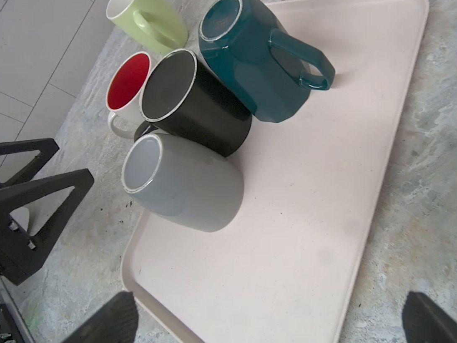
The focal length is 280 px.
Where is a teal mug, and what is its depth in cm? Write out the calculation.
Pixel: (254, 60)
Opposite edges: (213, 4), (305, 102)
Apparent size = sqrt((305 - 213)^2 + (102 - 4)^2) = 134 px
Actual size ≈ 13.1 cm
Depth = focal length * actual size / apparent size = 280 * 13.1 / 134 = 27.4 cm
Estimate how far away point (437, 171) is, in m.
0.228
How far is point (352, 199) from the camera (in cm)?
25.2
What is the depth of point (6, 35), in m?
0.593
